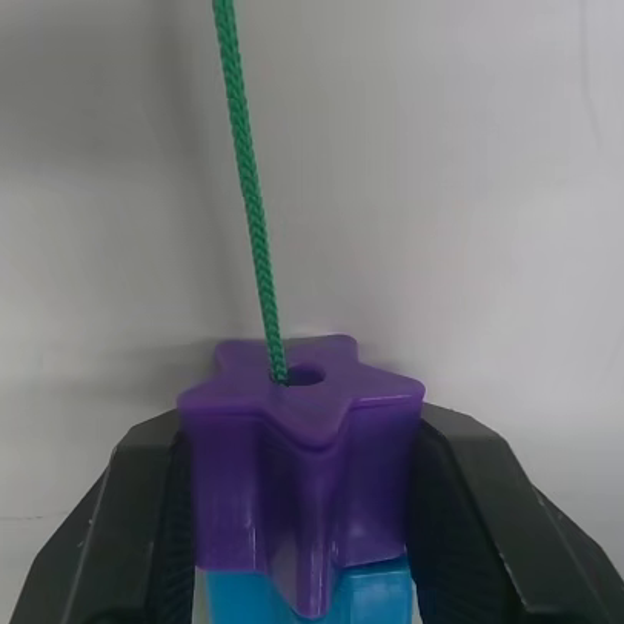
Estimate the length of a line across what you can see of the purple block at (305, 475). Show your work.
Actual size ≈ 3.9 cm
Endpoints: (298, 343), (313, 617)
Size in the image = √((313 − 298)² + (617 − 343)²) = 274 px
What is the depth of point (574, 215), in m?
0.087
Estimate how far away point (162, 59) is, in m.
0.079
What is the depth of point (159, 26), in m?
0.077
